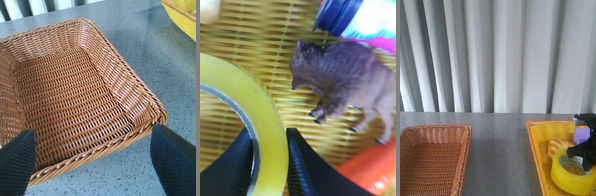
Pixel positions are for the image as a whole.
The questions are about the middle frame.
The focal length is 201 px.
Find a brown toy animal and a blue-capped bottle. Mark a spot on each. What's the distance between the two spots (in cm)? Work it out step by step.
Brown toy animal: pixel (344, 77), depth ≈ 13.9 cm
Blue-capped bottle: pixel (361, 16), depth ≈ 12.1 cm
Gap in the image plane ≈ 3.5 cm
Depth gap = 13.9 − 12.1 = 1.8 cm
Distance = √(gap in the image plane² + depth gap²) = √(3.5² + 1.8²) = 3.9 cm
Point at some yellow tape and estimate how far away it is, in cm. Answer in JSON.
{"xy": [218, 77], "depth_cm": 8.8}
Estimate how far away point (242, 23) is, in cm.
16.1
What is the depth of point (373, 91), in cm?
14.6
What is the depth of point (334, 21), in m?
0.13
